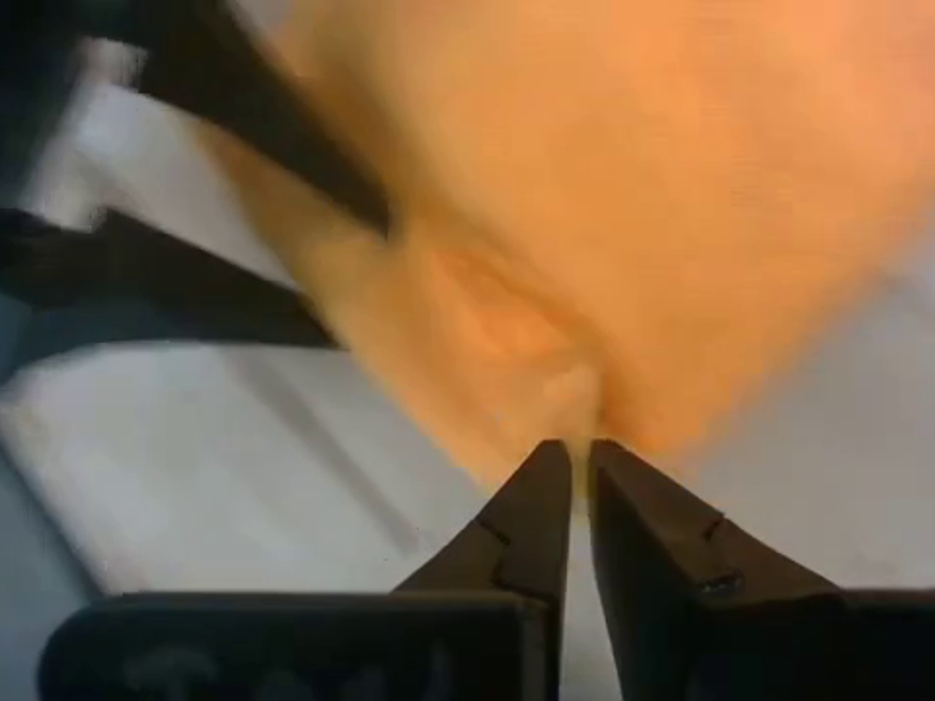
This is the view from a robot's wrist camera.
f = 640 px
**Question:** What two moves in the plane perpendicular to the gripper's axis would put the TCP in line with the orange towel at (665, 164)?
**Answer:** The gripper should go 2.4 cm right and 4.6 cm up.

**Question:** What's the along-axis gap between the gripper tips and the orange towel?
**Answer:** I'd say 5.0 cm.

